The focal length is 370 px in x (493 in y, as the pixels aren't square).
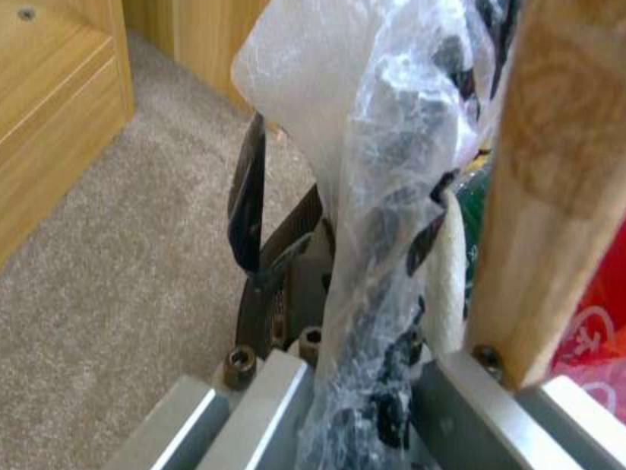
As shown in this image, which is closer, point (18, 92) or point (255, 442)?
point (255, 442)

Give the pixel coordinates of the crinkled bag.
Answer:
(378,203)

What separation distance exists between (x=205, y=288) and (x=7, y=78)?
0.24 m

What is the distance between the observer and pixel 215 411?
80 mm

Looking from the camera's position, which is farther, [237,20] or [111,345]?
[237,20]

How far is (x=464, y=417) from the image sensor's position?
82mm

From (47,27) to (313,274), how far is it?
0.40 meters

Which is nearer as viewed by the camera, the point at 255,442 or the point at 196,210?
the point at 255,442

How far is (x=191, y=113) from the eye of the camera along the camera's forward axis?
497 mm

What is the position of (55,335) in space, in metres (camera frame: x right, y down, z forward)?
(-0.243, 0.071, 0.336)

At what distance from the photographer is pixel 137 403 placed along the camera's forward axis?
0.34m

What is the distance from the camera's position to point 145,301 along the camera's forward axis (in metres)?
0.38

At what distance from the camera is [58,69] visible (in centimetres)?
35.2

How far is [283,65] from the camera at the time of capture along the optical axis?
12.2 cm

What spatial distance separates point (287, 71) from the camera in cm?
12.1

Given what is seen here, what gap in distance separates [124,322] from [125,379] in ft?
0.14

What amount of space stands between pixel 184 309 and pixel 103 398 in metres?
0.10

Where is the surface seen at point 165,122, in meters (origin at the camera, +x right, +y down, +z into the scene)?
(-0.192, -0.109, 0.478)
